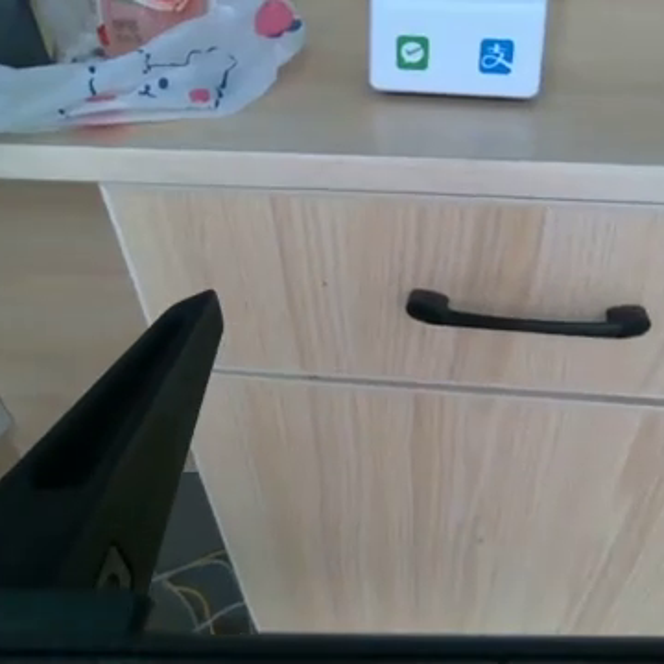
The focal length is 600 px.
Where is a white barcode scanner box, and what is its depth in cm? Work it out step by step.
Position in the image: (456, 47)
Edge pixels: (369, 49), (545, 49)
Size in the image = 545 - 369 = 176 px
Physical size ≈ 9.7 cm
Distance from the camera = focal length · physical size / size in the image = 600 · 9.7 / 176 = 33.1 cm
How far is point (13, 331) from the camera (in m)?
1.02
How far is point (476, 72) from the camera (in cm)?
33.8
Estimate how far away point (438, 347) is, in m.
0.40
